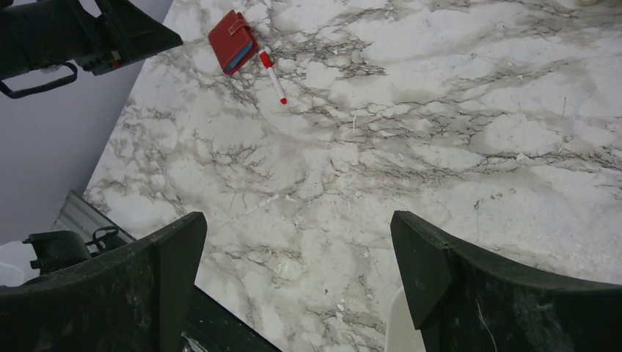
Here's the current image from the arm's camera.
[request] From the viewpoint of this shot, is the spot at pixel x=232, y=292 under 60 centimetres away? (Y/N)
[reply] Y.
[request] the depth at the spot at pixel x=454, y=26? (Unit: cm) Don't use digits.
[reply] Thirty-nine centimetres.
[request] ok so the spot at pixel x=111, y=274 and the spot at pixel x=31, y=221, which one is further away from the camera in this shot
[reply] The spot at pixel x=31, y=221.
[request] Of the spot at pixel x=305, y=221 and the spot at pixel x=23, y=118, which has the smaller depth?
[reply] The spot at pixel x=305, y=221.
